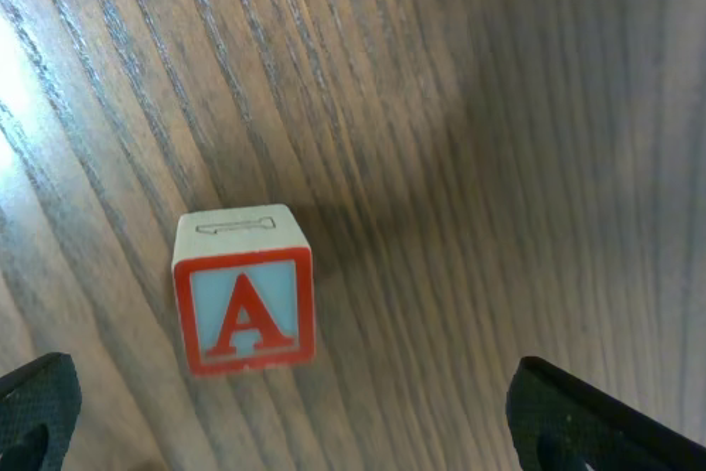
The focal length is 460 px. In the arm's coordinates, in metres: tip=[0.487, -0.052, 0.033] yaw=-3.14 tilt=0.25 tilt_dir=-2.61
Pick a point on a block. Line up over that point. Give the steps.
Block: pixel (244, 277)
Spot straight below the gripper: (274, 348)
Error right in the picture: about -0.007 m
Error up in the picture: about 0.018 m
Picture right, in the arm's axes = (cos(yaw), sin(yaw)) = (cos(-3.14), sin(-3.14)) = (-1.000, -0.002)
Picture up, in the arm's axes = (-sin(yaw), cos(yaw)) = (0.002, -1.000)
Move = error right * picture right + error up * picture up = -0.007 * (-1.000, -0.002) + 0.018 * (0.002, -1.000) = (0.007, -0.018) m
Goal = tip + move = (0.487, -0.052) + (0.007, -0.018) = (0.494, -0.070) m
Distance to move = sqrt(0.007^2 + (-0.018)^2) = 0.019 m
Lined up already (within 0.02 m)? 0.019 < 0.02, so yes
